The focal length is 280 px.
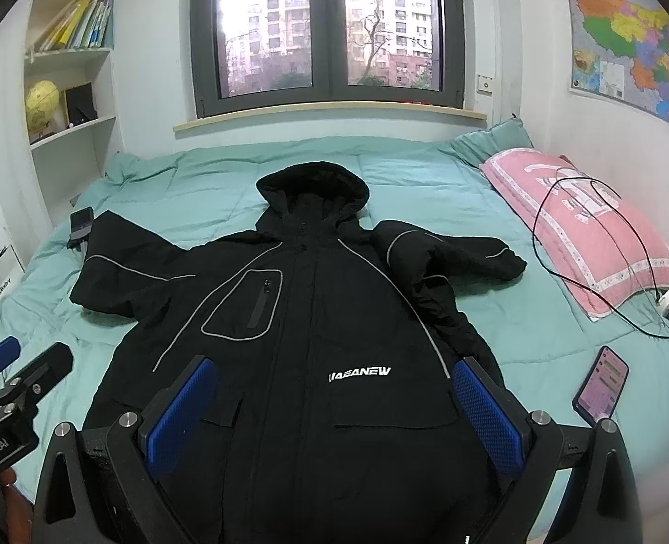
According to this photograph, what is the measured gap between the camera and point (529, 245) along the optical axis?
55.9 centimetres

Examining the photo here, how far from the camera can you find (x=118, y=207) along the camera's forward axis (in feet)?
2.70

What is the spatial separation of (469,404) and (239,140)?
122.8 centimetres

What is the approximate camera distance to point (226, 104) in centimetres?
104.8

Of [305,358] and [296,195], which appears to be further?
[296,195]

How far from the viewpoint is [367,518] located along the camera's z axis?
182 mm

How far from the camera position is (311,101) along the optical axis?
106.3 centimetres

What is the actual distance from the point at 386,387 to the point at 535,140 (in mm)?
1175

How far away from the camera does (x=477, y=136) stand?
892mm

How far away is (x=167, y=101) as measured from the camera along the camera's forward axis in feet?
3.00

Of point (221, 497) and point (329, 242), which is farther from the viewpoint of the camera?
point (329, 242)

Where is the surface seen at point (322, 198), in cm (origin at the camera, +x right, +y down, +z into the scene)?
(-3.1, -19.1, 71.5)

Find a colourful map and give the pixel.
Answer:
[636,41]

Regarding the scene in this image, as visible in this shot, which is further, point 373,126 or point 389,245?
point 373,126

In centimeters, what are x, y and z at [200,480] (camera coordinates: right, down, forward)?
(-13.7, 21.0, 20.3)

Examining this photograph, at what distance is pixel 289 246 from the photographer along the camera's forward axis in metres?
0.56

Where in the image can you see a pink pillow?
[581,229]

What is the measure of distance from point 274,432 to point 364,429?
94mm

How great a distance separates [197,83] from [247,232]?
3.187 feet
